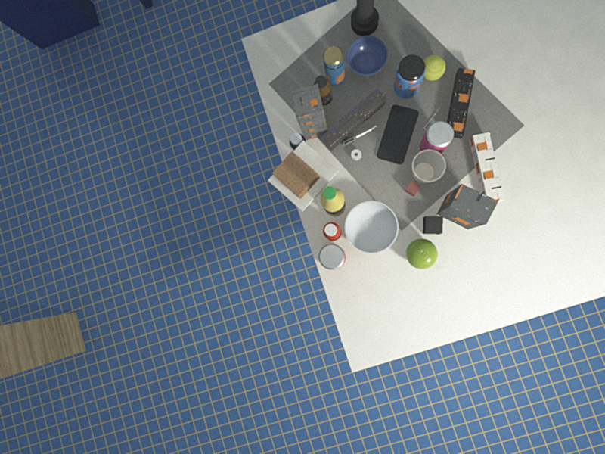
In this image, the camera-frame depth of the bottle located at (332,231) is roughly 40.9 inches.
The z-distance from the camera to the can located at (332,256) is 40.4 inches.
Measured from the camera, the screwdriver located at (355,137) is 45.3 inches away.
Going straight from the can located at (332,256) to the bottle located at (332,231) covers 2.5 inches.
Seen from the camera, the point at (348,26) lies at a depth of 47.1 inches.
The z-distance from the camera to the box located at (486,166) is 42.3 inches.
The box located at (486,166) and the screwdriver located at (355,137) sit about 14.1 inches from each other.
